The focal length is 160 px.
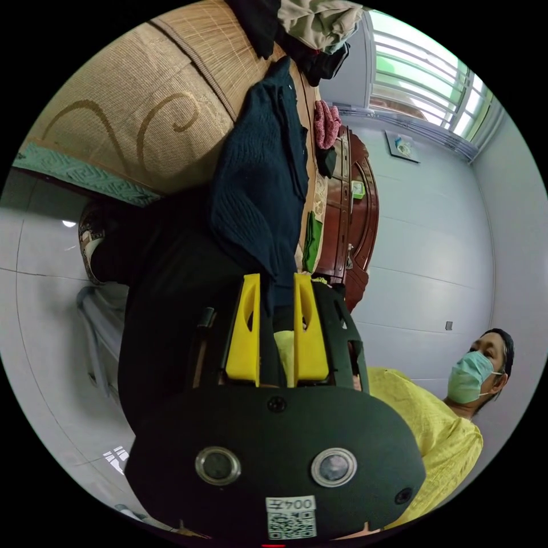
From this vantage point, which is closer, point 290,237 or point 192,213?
point 192,213

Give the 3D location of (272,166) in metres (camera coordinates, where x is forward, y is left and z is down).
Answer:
(0.250, 0.006, -0.205)

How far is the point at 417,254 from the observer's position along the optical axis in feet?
3.90

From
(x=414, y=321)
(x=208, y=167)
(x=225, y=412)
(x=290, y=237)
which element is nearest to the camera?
(x=225, y=412)

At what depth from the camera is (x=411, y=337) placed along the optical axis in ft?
3.79

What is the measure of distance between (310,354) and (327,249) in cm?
123.8

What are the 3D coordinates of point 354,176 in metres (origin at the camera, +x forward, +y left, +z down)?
(1.319, -0.801, -1.039)

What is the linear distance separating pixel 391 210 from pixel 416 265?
23.42 inches

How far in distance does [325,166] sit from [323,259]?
2.382 ft

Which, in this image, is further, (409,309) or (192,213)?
(409,309)

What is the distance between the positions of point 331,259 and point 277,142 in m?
1.06

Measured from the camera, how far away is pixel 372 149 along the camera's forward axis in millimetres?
1344

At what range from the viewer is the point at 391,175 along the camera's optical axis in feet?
4.21

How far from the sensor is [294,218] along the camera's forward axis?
48.3 centimetres

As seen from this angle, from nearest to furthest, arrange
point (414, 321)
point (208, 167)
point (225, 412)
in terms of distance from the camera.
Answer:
point (225, 412)
point (208, 167)
point (414, 321)

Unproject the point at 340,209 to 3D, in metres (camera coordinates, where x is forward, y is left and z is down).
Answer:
(1.236, -0.554, -0.601)

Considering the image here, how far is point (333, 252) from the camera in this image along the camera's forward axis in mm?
1217

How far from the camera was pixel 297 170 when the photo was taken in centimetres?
40.3

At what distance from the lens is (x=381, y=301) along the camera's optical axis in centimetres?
128.4

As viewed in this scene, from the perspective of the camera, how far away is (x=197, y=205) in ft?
0.58

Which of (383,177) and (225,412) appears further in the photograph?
(383,177)

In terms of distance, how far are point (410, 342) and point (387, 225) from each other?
1.16 metres

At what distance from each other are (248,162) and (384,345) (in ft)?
5.54
